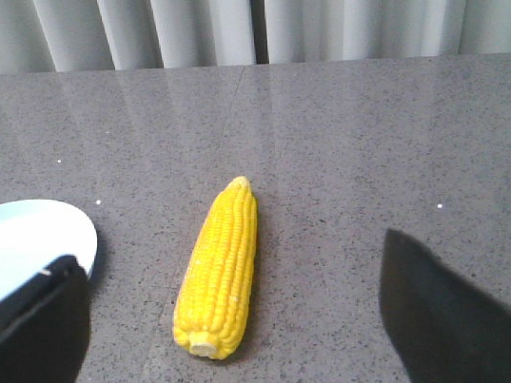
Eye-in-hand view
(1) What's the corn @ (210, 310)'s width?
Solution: 4.8 cm.
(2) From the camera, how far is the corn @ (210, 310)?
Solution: 31.1 cm.
